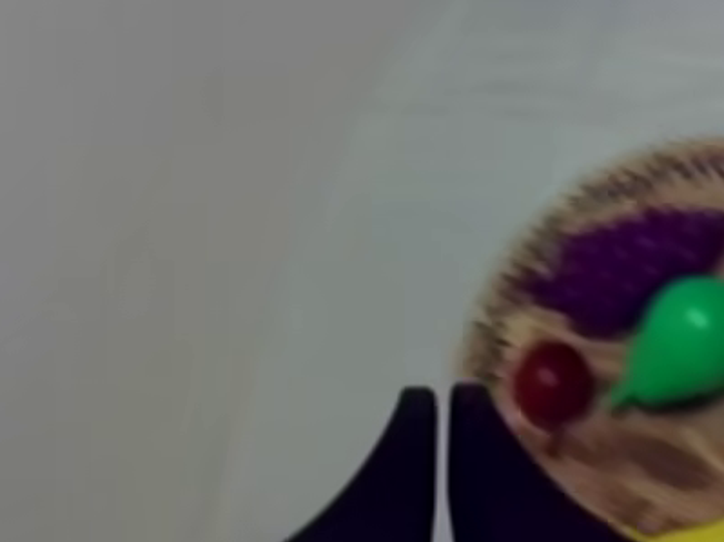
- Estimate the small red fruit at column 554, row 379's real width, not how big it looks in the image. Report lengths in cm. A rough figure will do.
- 5 cm
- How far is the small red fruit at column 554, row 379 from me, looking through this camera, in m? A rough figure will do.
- 0.42 m
